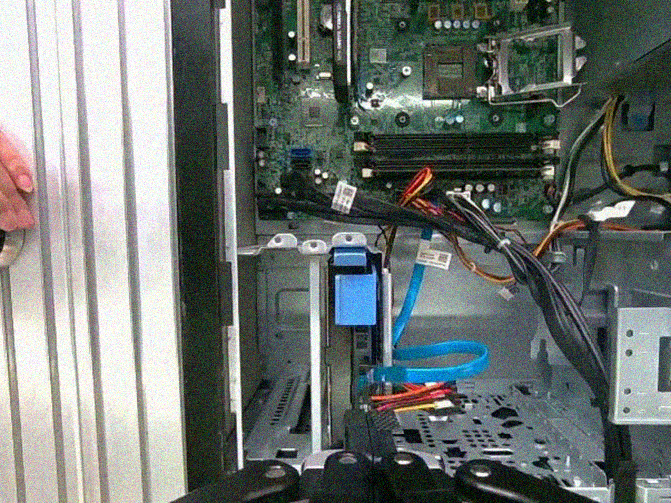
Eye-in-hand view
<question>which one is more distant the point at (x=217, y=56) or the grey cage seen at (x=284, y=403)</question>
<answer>the grey cage seen at (x=284, y=403)</answer>
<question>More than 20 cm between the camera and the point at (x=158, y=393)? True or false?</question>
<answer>true</answer>
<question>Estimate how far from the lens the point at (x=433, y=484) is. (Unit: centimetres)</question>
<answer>10.2 cm</answer>
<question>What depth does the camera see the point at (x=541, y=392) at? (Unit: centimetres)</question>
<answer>37.2 cm</answer>
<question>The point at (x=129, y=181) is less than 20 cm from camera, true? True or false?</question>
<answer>false</answer>
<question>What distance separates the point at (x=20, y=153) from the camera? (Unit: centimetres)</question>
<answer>38.8 cm</answer>
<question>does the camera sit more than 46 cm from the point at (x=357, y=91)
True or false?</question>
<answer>false</answer>
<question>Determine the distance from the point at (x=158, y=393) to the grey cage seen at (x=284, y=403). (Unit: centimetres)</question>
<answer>14.9 cm</answer>
